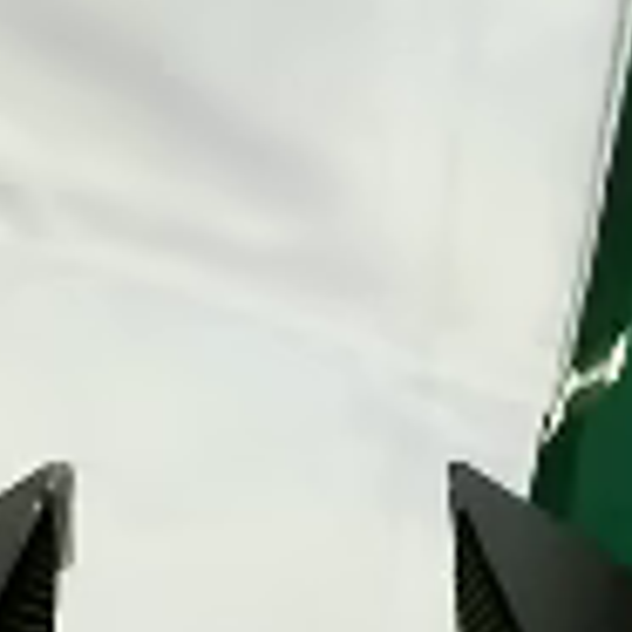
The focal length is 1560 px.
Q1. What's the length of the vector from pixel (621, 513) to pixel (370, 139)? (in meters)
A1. 0.078

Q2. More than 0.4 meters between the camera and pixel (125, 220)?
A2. No

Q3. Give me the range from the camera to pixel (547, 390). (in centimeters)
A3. 26.4

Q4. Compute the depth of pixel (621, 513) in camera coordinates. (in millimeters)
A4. 271

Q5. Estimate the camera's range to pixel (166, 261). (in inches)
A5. 10.6

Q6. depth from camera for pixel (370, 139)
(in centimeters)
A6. 24.9

